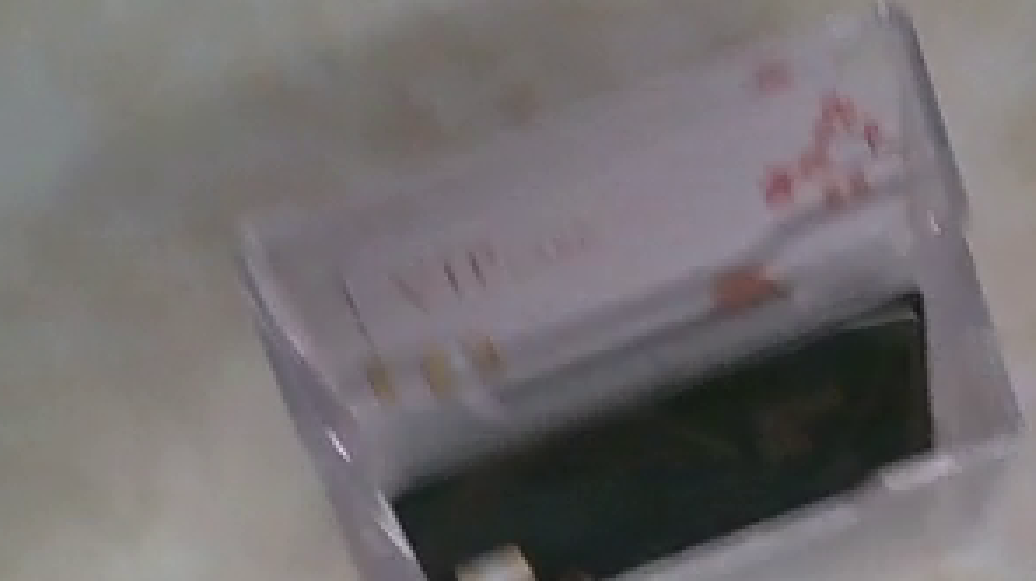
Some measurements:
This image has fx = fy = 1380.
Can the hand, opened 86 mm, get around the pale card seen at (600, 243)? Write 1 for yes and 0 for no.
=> 1
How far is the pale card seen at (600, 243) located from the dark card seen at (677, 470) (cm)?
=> Around 3.7 cm
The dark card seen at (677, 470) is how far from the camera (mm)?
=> Around 211 mm
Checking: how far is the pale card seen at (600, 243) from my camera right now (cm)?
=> Around 20.1 cm
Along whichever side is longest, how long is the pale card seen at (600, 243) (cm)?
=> Around 8.5 cm
